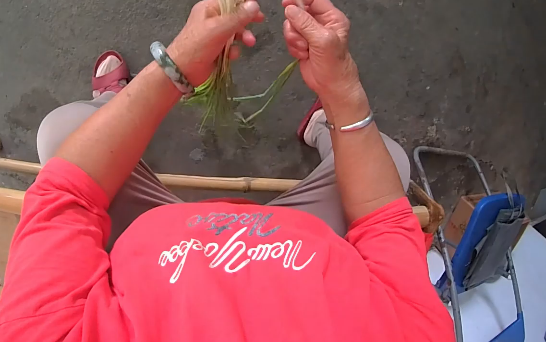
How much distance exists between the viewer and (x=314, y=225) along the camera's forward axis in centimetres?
32.4

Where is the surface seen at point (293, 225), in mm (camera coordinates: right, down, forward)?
(22, 57, 307)

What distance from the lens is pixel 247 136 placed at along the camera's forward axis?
0.833 metres

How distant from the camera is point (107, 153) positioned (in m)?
0.269

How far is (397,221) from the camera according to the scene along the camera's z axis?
349mm

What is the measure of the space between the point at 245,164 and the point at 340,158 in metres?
0.529

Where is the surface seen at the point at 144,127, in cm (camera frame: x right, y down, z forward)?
(-13.3, -4.5, 28.8)

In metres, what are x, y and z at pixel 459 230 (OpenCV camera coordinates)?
(0.950, 0.317, 1.261)

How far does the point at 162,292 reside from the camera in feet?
0.699

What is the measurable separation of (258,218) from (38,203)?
0.229m

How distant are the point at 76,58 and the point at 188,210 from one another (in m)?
0.614

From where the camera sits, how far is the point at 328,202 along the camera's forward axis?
45.4 centimetres

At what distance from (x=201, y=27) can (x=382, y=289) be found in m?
0.304

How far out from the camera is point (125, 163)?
0.292 metres

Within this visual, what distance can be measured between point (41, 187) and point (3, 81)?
2.246 feet

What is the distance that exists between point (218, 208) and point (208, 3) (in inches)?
8.69

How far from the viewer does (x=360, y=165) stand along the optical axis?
1.163 feet

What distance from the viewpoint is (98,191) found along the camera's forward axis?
27.3 cm
